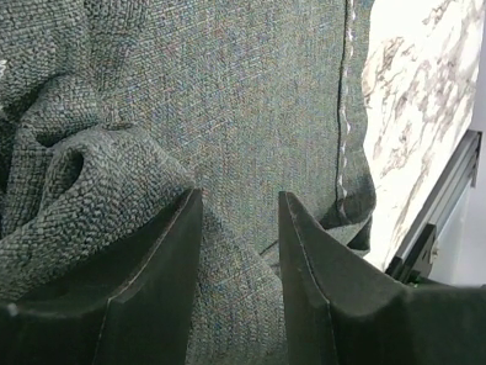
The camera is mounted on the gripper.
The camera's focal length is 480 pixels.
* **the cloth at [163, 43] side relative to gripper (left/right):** left
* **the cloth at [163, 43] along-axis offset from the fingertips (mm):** 33
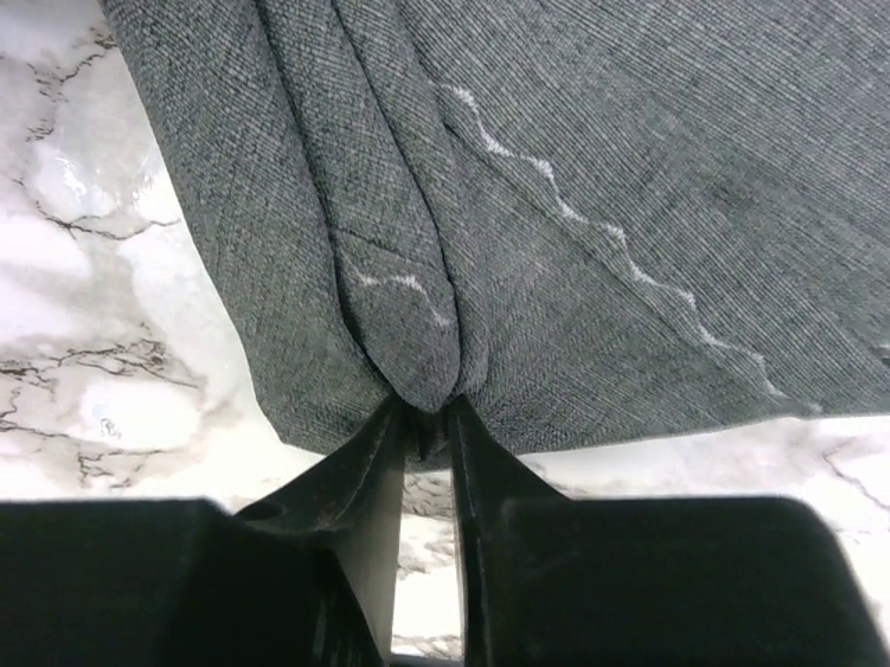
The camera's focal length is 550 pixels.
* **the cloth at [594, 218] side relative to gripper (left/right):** right
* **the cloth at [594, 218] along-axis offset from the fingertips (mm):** 21
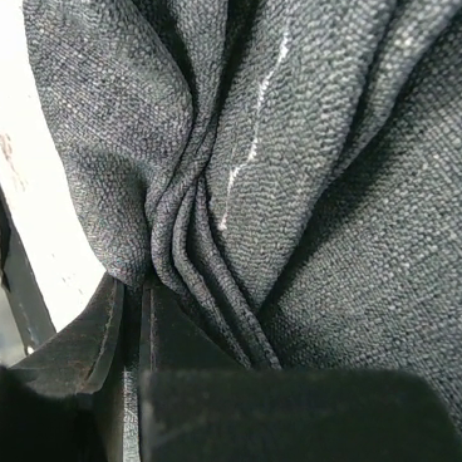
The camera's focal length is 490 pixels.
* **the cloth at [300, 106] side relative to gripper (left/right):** right
